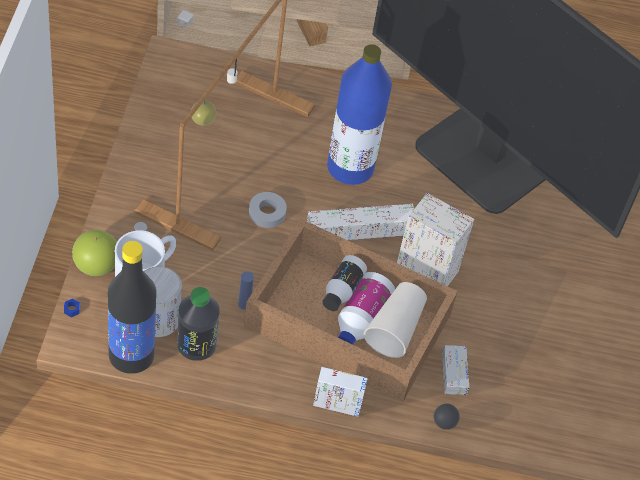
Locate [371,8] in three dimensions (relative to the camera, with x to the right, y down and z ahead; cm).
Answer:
(12.3, -55.5, 372.6)

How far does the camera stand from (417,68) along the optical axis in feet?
9.540

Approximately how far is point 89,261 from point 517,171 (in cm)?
82.0

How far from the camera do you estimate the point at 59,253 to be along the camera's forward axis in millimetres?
3423

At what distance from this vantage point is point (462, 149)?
2.910m

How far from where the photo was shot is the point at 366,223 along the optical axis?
107.93 inches

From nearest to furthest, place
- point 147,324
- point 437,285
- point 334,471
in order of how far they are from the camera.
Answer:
point 147,324 < point 437,285 < point 334,471

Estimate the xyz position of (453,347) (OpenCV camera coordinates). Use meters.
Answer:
(0.226, 0.182, 2.629)

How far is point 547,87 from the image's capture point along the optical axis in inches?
104.42

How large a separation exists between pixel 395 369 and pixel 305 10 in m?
1.399

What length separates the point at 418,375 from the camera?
262.0 centimetres

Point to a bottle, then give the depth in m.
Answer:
(131,314), 2.422 m

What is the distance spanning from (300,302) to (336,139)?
30.9cm

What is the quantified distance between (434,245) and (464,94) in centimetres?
35.2

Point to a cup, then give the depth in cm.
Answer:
(396,321), 256.2 cm

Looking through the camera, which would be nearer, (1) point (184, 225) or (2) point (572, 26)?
(2) point (572, 26)

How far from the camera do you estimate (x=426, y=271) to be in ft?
8.842

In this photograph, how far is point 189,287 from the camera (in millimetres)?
2677

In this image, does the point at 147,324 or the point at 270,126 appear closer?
the point at 147,324
